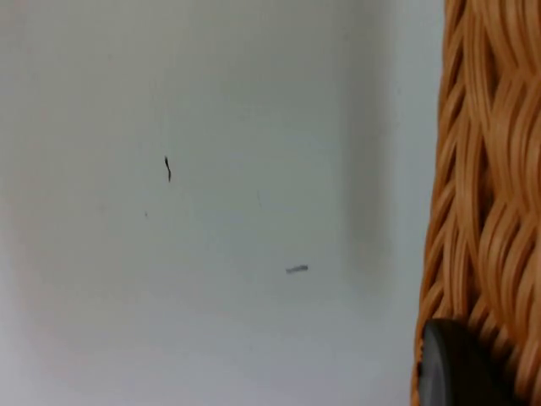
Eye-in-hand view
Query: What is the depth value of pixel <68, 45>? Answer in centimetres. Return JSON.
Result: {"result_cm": 24.3}
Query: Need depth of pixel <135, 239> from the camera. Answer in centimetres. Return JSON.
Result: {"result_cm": 27.3}
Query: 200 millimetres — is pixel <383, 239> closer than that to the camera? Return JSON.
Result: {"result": false}
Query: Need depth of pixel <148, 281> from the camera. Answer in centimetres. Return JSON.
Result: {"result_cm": 27.9}
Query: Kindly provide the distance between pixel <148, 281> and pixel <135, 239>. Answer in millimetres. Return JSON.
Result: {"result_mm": 24}
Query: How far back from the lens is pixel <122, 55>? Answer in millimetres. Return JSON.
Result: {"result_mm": 253}
